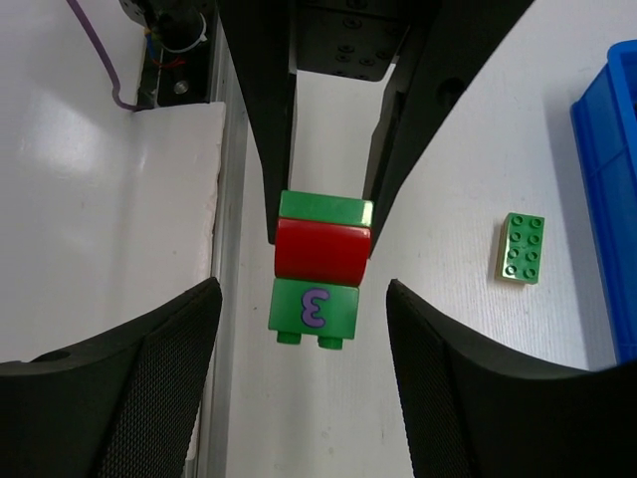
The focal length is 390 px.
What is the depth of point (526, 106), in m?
0.423
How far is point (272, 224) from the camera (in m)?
0.158
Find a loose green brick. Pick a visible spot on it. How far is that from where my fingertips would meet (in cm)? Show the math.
Where the fingertips would meet: pixel (302, 288), depth ≈ 14.9 cm
Loose green brick: pixel (523, 250), depth ≈ 36.0 cm
Ahead = object depth - fingertip depth = 36.0 - 14.9 = 21.1 cm
Right of the fingertips ≈ 19.6 cm
Down from the fingertips ≈ -1.2 cm
Distance = √(ahead² + right² + down²) = √(21.1² + 19.6² + (-1.2)²) = 28.8 cm
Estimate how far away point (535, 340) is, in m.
0.366
